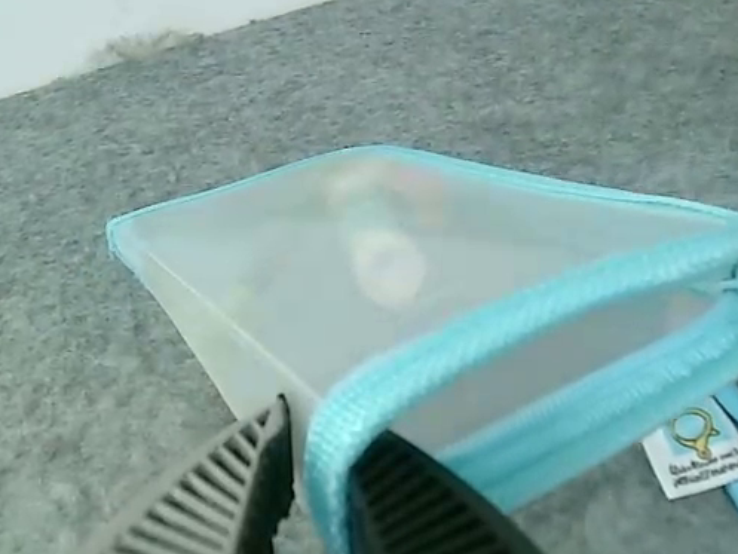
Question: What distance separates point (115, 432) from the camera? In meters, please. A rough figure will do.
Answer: 0.22

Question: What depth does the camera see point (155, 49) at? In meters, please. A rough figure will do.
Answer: 0.39

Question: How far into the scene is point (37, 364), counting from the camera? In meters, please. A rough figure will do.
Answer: 0.24

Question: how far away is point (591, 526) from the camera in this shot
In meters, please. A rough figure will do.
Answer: 0.18

